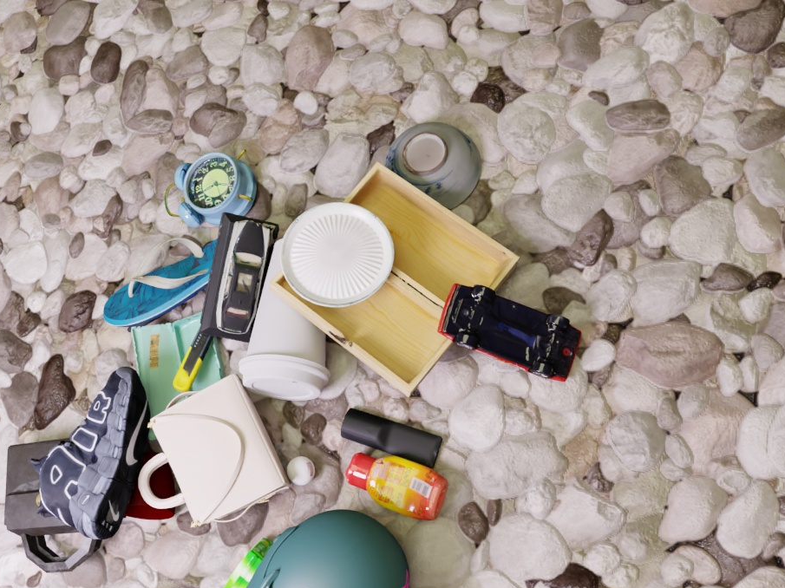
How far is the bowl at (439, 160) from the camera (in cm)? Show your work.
Edge pixels: (399, 135), (476, 186)
Real size parallel to the image plane ≈ 13.7 cm
Size in pixels = √((476 - 399)² + (186 - 135)²) = 92 px
Focal length ≈ 800 px
Depth = focal length × real size / size in pixels = 800 × 13.7 / 92 = 119.1 cm
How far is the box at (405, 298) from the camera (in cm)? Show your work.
Edge pixels: (449, 209), (340, 346)
Real size parallel to the image plane ≈ 24.3 cm
Size in pixels = √((449 - 340)² + (346 - 209)²) = 175 px
Depth = focal length × real size / size in pixels = 800 × 24.3 / 175 = 111.1 cm
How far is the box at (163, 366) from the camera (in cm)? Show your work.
Edge pixels: (134, 327), (160, 413)
Real size parallel to the image plane ≈ 14.0 cm
Size in pixels = √((160 - 134)² + (413 - 327)²) = 90 px
Depth = focal length × real size / size in pixels = 800 × 14.0 / 90 = 124.4 cm
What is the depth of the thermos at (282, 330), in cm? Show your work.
Edge pixels: (283, 242), (242, 381)
Real size parallel to the image plane ≈ 21.2 cm
Size in pixels = √((283 - 242)² + (381 - 242)²) = 145 px
Depth = focal length × real size / size in pixels = 800 × 21.2 / 145 = 117.0 cm
